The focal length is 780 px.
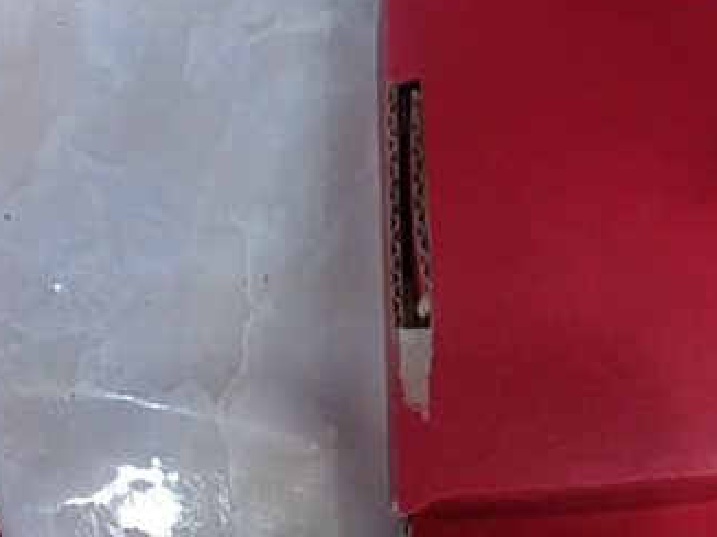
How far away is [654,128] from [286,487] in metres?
0.074

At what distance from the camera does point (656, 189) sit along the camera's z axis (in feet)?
0.318

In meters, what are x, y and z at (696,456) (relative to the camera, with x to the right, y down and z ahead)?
(0.041, 0.023, 0.086)

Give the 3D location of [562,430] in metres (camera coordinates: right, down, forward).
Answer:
(0.024, 0.019, 0.088)

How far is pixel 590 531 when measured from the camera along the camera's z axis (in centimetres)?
10.3

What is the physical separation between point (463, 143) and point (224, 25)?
0.197 feet

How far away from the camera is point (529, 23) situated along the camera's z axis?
105 millimetres

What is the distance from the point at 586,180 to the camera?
98 mm

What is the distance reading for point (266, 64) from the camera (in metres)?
0.134

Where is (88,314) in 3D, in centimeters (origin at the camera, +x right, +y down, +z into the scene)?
(-4.3, 0.8, 11.8)

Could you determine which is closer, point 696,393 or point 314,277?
point 696,393

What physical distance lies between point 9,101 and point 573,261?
0.101m

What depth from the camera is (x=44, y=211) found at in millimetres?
123

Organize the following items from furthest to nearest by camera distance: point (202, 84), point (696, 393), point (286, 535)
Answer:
1. point (202, 84)
2. point (286, 535)
3. point (696, 393)

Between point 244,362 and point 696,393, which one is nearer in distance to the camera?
point 696,393

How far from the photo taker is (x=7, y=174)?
0.125 m

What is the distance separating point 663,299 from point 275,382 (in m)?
0.058

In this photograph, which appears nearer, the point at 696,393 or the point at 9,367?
the point at 696,393

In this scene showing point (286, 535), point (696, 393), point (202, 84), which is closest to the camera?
point (696, 393)

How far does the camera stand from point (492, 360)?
9.1cm

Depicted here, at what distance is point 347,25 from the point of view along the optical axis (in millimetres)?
137

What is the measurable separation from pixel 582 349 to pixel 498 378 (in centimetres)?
1.1

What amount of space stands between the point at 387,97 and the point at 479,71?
0.013 m
